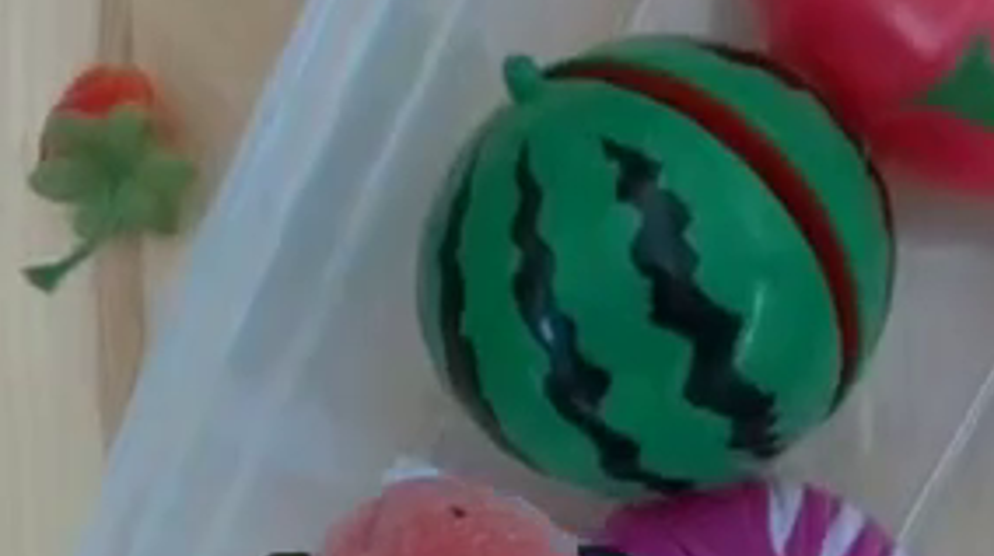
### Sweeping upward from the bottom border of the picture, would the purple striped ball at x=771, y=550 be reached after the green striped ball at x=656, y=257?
no

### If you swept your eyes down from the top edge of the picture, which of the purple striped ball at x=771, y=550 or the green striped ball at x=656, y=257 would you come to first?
the green striped ball

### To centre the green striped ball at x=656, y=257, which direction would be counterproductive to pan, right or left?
left

